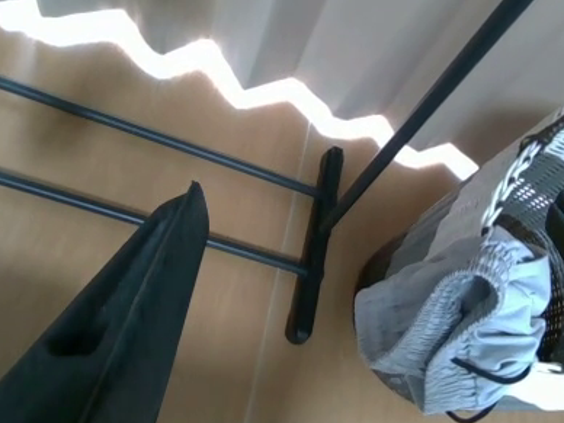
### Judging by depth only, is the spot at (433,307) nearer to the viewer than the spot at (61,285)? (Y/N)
Y.

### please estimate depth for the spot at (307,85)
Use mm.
929

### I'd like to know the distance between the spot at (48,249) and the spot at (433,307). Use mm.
537

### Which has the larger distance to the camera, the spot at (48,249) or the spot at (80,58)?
spot at (80,58)

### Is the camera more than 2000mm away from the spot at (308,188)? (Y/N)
N.

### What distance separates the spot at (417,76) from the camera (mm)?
860

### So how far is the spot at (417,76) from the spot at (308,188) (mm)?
293

